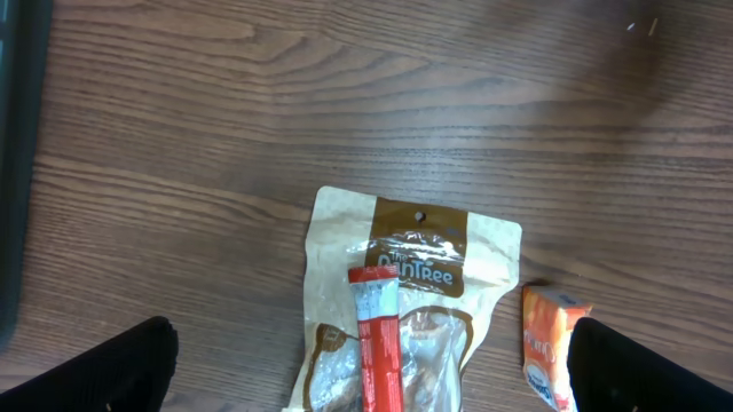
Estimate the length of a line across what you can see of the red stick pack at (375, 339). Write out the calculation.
Real size ≈ 2.7 cm
Endpoints: (360, 340), (399, 338)
Size in the image = √((399 − 360)² + (340 − 338)²) = 39 px
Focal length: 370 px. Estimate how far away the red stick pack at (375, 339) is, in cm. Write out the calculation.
Distance = focal length × real size / size in the image = 370 × 2.7 / 39 = 25.6 cm
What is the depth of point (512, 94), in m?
0.276
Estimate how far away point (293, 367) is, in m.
0.286
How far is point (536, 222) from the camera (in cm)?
28.2
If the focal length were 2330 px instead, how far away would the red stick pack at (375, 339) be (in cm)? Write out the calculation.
Distance = focal length × real size / size in the image = 2330 × 2.7 / 39 = 161.3 cm
